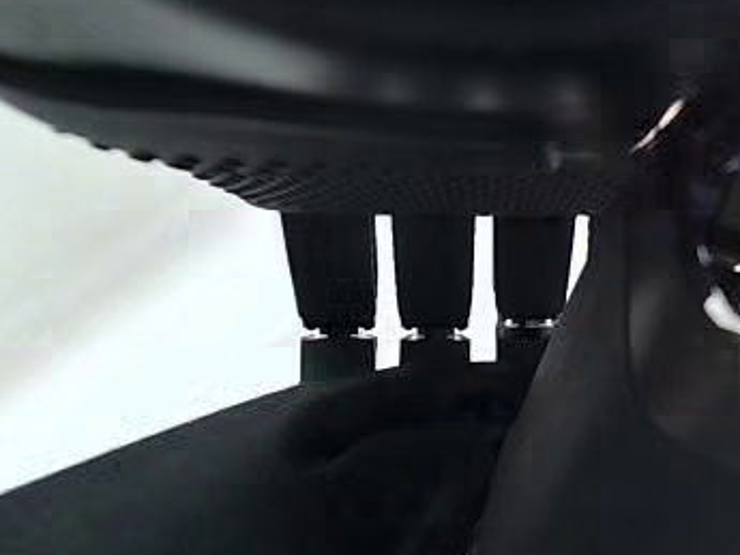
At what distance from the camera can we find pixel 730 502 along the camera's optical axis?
0.190 feet

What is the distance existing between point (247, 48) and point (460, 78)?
1.8cm

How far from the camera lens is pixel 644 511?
0.204 ft

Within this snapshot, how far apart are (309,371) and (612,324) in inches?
2.75

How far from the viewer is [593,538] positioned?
0.218 feet

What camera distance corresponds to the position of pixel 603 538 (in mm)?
66

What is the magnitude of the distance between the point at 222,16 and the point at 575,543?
62 mm

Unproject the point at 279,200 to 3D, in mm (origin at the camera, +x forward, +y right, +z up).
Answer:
(92, -11, 10)

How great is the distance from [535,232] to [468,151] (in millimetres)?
57

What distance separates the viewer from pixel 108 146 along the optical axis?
7.4 centimetres

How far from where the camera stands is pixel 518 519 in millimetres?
74

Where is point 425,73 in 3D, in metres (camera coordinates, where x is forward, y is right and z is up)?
(0.057, 0.005, 0.017)

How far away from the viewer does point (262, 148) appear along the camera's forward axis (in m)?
0.072

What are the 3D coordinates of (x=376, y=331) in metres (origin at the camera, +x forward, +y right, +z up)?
(0.132, 0.002, -0.011)

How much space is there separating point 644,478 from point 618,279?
0.068 ft

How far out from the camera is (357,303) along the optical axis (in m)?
0.126

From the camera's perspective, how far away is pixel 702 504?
0.059 metres
